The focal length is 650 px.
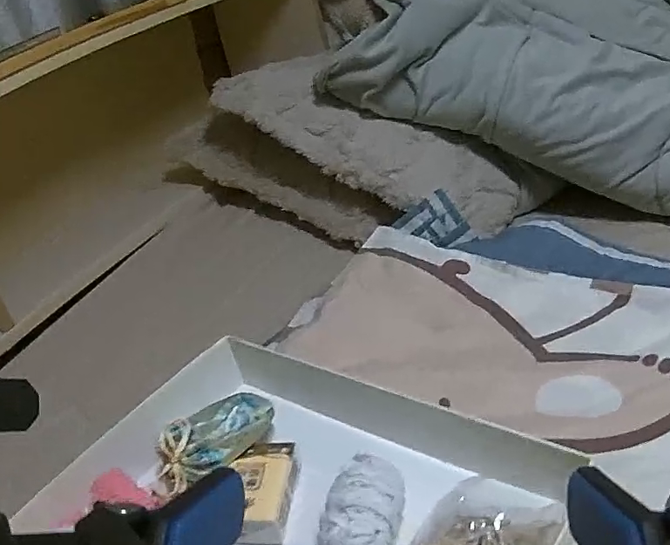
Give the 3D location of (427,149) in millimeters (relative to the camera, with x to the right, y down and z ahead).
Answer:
(103, -140, 729)

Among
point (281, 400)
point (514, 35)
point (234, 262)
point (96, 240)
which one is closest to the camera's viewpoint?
point (281, 400)

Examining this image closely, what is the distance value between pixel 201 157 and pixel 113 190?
227mm

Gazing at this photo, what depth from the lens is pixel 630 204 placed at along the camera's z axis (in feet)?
2.19

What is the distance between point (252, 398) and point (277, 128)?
403 millimetres

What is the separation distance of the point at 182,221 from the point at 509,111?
465 millimetres

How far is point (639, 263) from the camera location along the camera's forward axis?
0.56 metres

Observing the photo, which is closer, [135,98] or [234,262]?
[234,262]

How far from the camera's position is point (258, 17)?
1.14 m

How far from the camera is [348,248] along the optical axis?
2.522ft

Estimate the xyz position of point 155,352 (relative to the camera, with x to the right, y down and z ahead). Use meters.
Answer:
(-0.189, 0.081, 0.662)

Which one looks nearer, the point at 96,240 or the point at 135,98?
the point at 96,240

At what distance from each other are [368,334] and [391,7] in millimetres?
382

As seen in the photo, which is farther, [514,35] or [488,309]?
[514,35]

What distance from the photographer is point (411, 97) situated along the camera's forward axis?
71.4 centimetres

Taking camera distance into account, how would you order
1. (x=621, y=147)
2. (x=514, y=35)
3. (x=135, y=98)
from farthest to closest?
(x=135, y=98), (x=514, y=35), (x=621, y=147)

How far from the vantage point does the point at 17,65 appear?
0.67 m

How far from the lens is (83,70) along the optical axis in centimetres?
99.7

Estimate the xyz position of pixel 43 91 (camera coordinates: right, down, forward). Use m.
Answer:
(-0.470, -0.290, 0.942)

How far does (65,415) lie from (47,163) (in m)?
0.52

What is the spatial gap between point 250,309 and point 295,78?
0.31 meters

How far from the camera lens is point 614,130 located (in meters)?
0.63

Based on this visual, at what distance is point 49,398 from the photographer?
0.63 m
